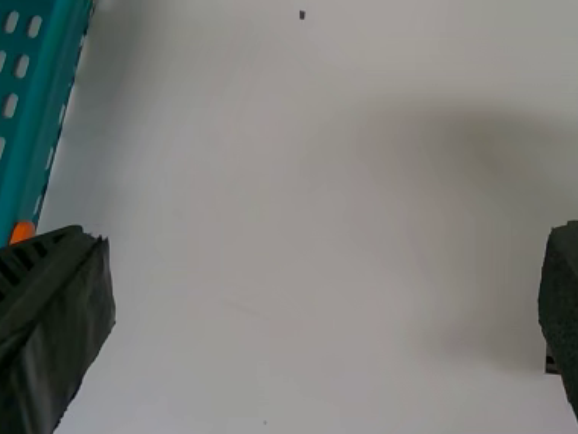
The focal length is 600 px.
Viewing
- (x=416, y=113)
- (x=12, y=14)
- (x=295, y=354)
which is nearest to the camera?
(x=295, y=354)

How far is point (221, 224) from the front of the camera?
1.190ft

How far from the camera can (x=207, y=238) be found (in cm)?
36.1

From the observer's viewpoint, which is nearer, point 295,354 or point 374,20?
point 295,354

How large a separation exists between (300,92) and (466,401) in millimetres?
219

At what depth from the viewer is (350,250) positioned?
1.201 feet

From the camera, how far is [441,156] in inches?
15.07

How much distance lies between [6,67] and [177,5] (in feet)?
0.631

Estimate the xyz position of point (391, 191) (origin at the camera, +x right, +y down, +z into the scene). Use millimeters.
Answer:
(66, -17, 375)

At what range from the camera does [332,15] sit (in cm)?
39.5

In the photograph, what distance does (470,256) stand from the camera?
1.220ft

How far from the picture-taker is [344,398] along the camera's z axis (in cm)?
35.0

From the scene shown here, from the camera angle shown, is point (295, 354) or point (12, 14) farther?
point (12, 14)

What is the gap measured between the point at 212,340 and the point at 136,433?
62 millimetres

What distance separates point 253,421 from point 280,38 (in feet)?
0.774

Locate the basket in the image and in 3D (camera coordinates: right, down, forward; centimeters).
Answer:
(55, 121), at (-12.6, -5.3, 33.9)

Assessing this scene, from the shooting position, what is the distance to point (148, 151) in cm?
36.8

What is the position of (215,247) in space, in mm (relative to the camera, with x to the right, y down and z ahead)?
(-42, 18, 360)
